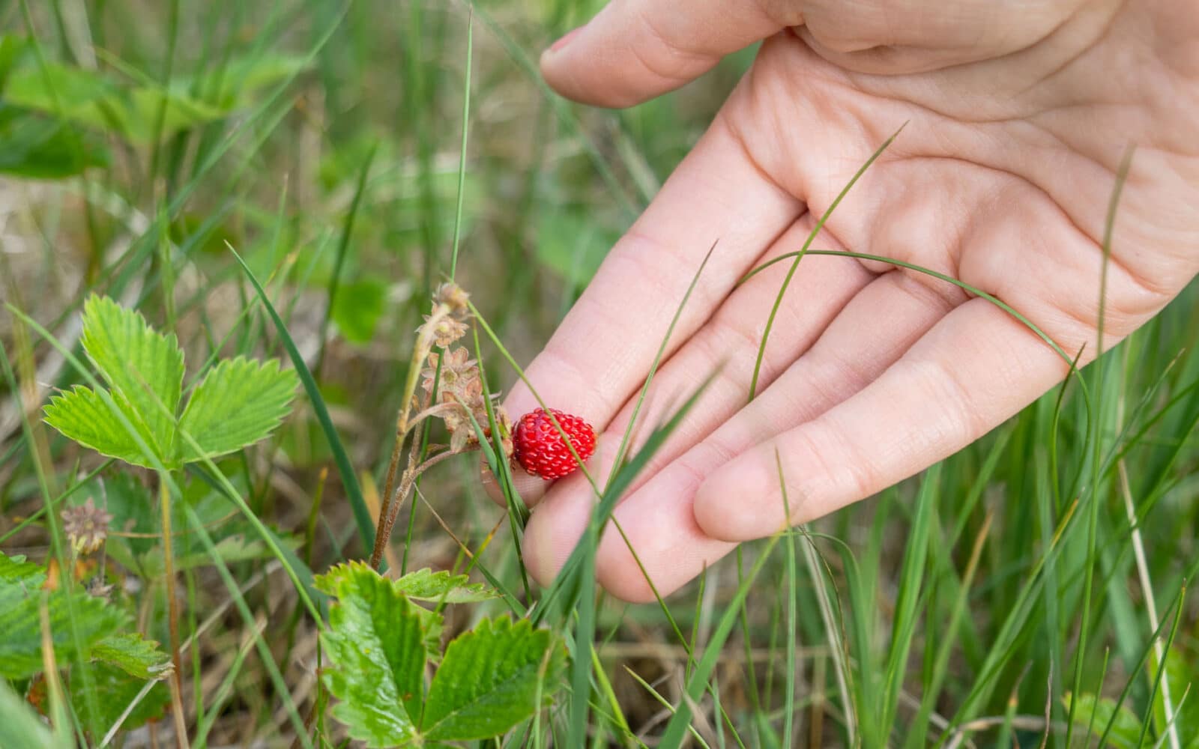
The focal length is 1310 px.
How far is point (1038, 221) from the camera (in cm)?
30.4
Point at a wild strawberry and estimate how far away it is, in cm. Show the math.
Location: (551, 443)
Edge pixels: (515, 445), (595, 441)
Size in the image = √((595 - 515)² + (445 - 441)²) = 80 px
Actual size ≈ 1.6 cm
Depth = focal length × actual size / size in the image = 1310 × 1.6 / 80 = 26.2 cm
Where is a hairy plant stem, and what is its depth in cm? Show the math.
Location: (402, 429)
Edge pixels: (373, 568), (438, 305)
Size in the image = √((438 - 373)² + (568 - 305)²) = 271 px
Actual size ≈ 4.6 cm
Depth = focal length × actual size / size in the image = 1310 × 4.6 / 271 = 22.2 cm
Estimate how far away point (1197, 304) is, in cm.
39.9
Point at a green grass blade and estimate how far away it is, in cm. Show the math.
Location: (321, 415)
Edge pixels: (231, 247), (373, 547)
Size in the image = √((373 - 231)² + (547 - 247)²) = 332 px
Actual size ≈ 6.6 cm
Depth = focal length × actual size / size in the image = 1310 × 6.6 / 332 = 26.0 cm
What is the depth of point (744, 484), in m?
0.259
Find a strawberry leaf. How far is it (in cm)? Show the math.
Location: (137, 369)
Edge pixels: (97, 296), (174, 465)
Size in the image = √((174 - 97)² + (465 - 296)²) = 186 px
Actual size ≈ 3.5 cm
Depth = focal length × actual size / size in the image = 1310 × 3.5 / 186 = 24.7 cm
